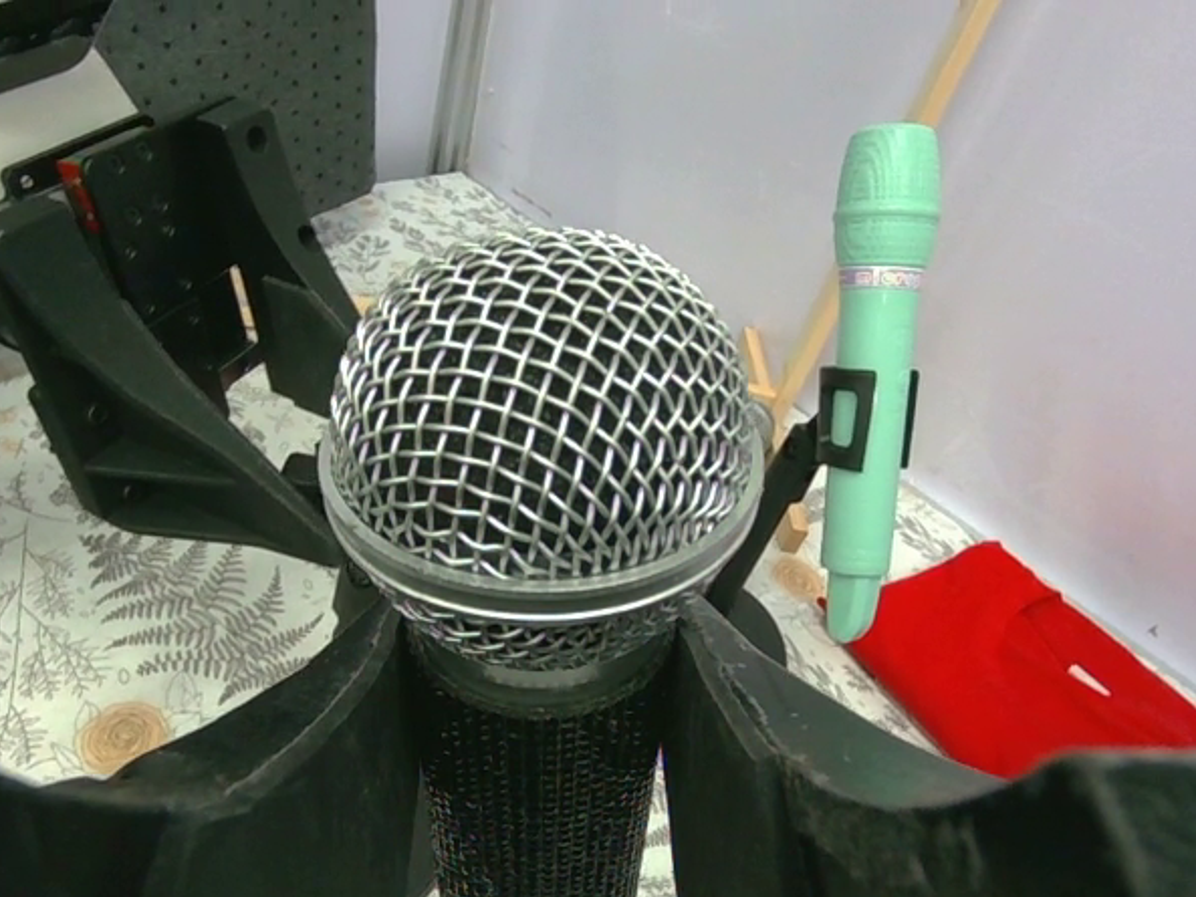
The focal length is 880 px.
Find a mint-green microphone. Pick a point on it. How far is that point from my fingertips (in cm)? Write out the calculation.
Where the fingertips would meet: pixel (542, 601), depth ≈ 14.9 cm
Mint-green microphone: pixel (892, 170), depth ≈ 37.0 cm
Ahead = object depth − fingertip depth = 37.0 − 14.9 = 22.1 cm
Right of the fingertips ≈ 14.8 cm
Down from the fingertips ≈ -15.7 cm
Straight-line distance = √(ahead² + right² + down²) = √(22.1² + 14.8² + (-15.7)²) = 30.9 cm
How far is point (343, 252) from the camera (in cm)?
78.9
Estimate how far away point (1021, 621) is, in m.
0.593
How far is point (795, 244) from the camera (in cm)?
74.6
